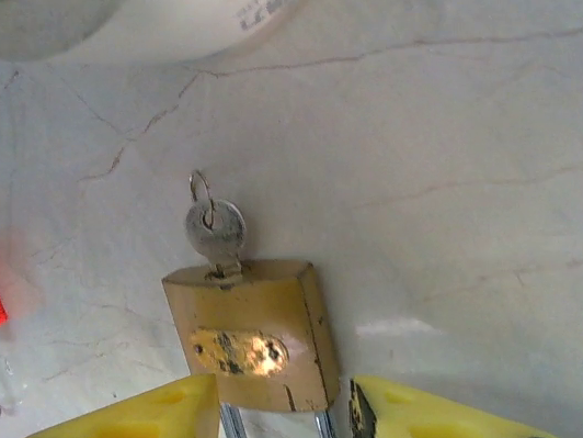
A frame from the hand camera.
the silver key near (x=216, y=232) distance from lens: 11.8 centimetres
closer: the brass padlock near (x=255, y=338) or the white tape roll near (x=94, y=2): the white tape roll
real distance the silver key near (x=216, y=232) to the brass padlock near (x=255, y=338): 3.1 centimetres
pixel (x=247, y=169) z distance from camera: 11.9 centimetres
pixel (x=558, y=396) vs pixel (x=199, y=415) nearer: pixel (x=199, y=415)
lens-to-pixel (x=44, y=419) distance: 22.0 centimetres
